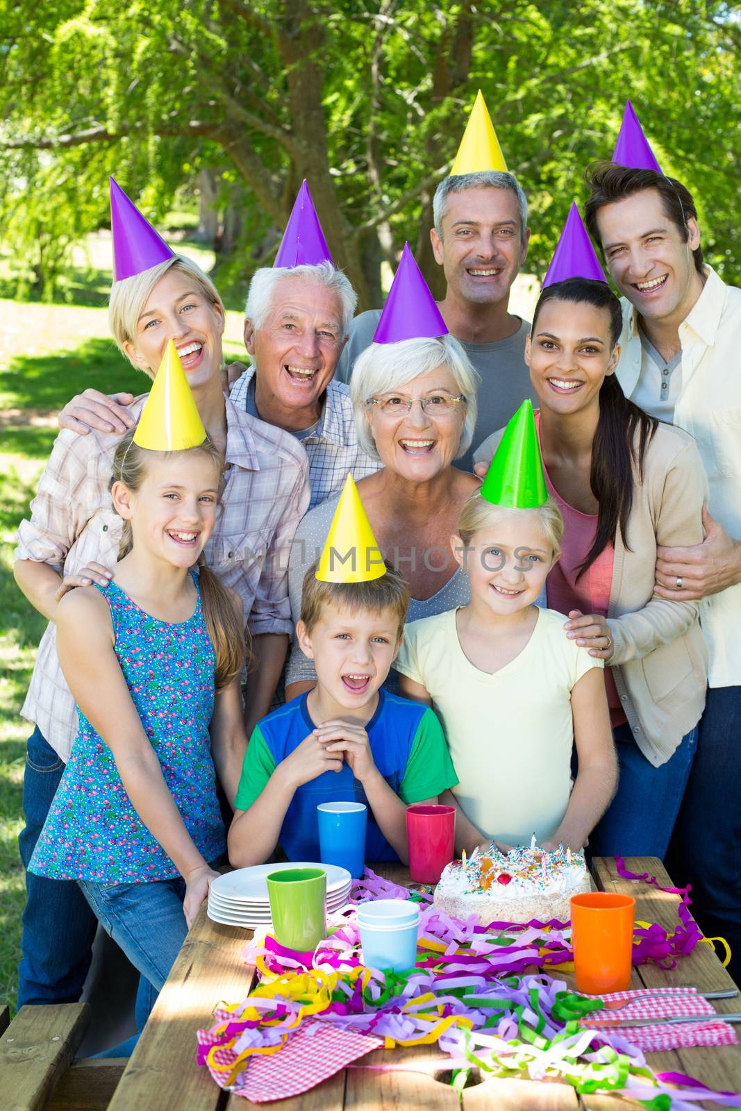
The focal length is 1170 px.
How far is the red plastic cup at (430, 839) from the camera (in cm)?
223.6
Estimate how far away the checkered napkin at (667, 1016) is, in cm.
172.2
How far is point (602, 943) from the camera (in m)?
1.823
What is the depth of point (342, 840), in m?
2.229
